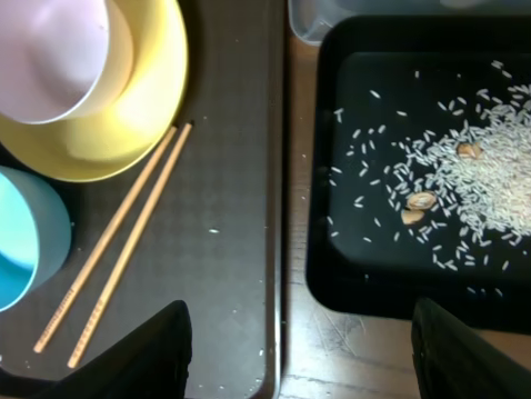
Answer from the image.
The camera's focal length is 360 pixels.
* **side shift to align with the black tray at (370, 278):** 5.6 cm right
* **lateral correction for the yellow plate at (79, 149):** 17.9 cm left
* **the light blue bowl at (4, 215) left-right relation to gripper:** left
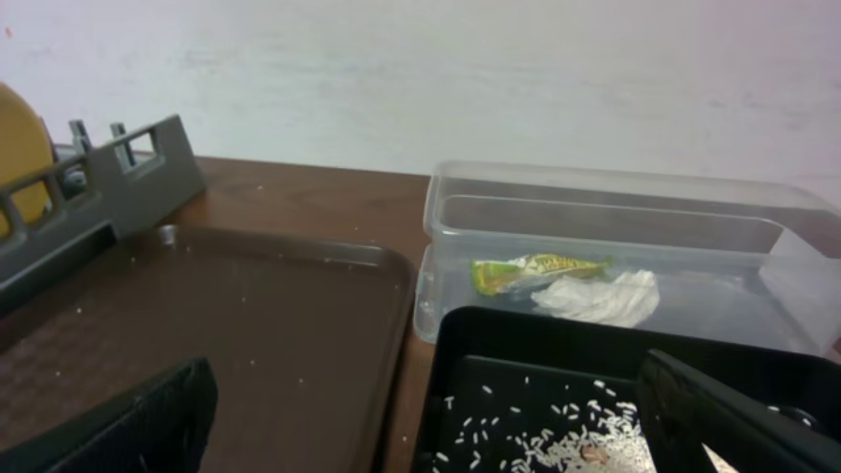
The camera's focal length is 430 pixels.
* **side shift to align with the yellow plate at (24, 139):** 31.6 cm left
* **lateral correction for the dark brown serving tray at (281, 306):** 11.6 cm left
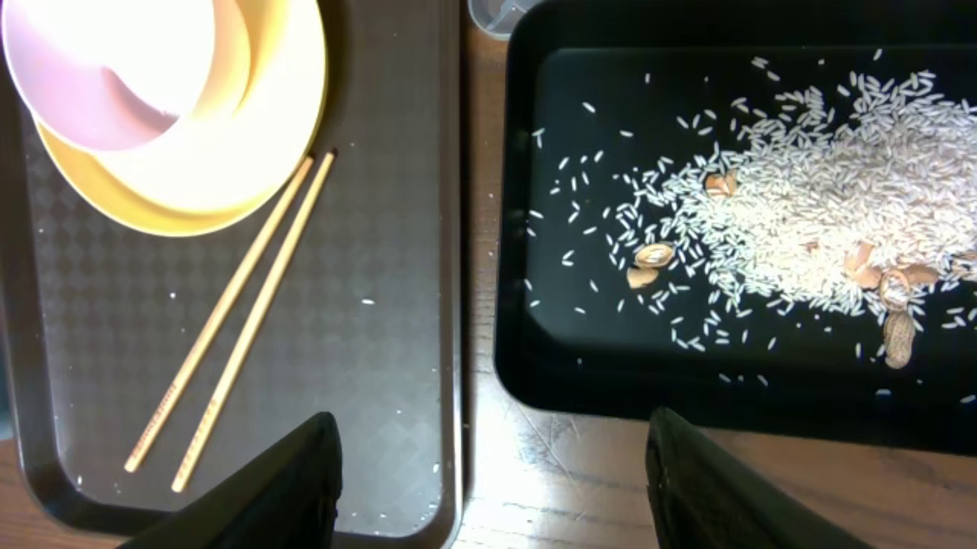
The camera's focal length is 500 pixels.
* **side shift to align with the white-pink bowl at (110, 58):** 21.7 cm left
* **lateral correction for the yellow plate at (229, 176):** 14.9 cm left
